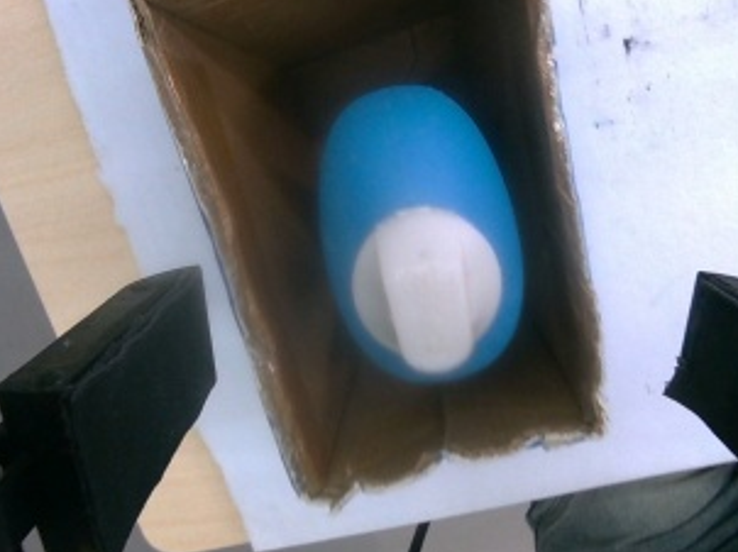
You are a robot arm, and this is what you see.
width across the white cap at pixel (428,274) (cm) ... 3
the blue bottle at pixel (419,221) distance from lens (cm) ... 11
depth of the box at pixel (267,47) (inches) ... 9
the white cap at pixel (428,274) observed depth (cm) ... 11
